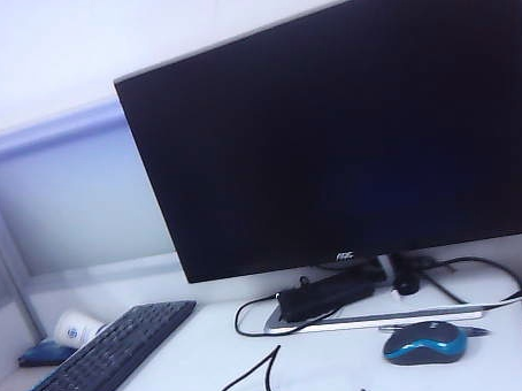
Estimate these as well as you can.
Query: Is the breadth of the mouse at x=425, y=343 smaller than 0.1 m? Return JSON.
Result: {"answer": true}
